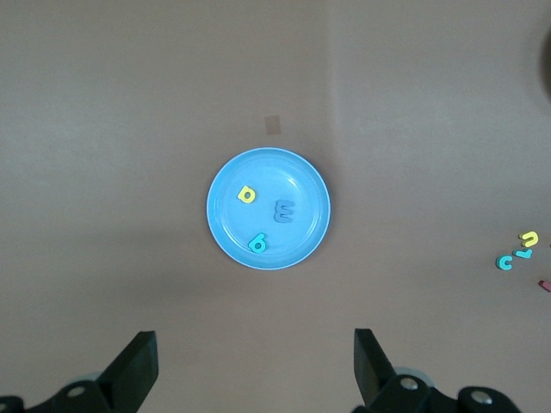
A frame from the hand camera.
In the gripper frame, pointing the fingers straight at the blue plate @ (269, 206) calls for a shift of 6 mm to the left and 35 mm up.
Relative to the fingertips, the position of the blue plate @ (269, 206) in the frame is higher.
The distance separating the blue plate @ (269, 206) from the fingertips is 395 mm.
